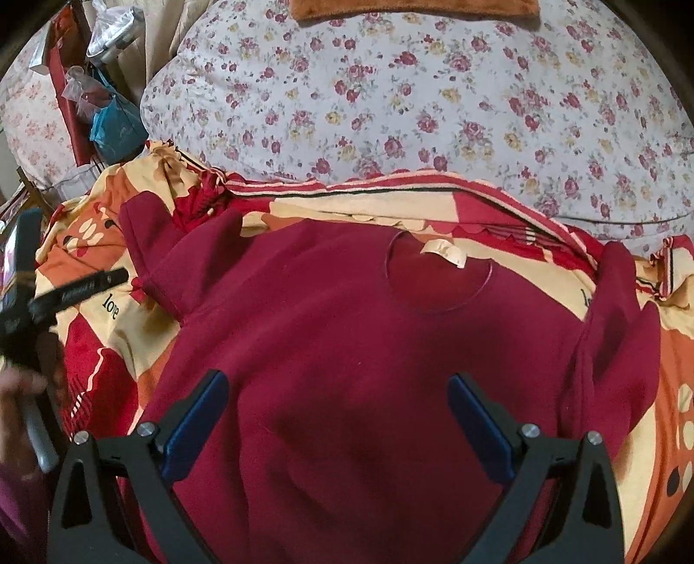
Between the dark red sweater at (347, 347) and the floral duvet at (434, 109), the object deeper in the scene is the floral duvet.
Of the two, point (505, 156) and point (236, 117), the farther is point (236, 117).
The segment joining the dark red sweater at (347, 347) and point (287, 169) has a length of 32.5 cm.
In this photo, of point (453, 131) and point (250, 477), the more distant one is point (453, 131).
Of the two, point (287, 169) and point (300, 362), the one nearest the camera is point (300, 362).
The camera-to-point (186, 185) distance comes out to 41.7 cm.
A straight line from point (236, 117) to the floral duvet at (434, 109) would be 35.2 cm long.
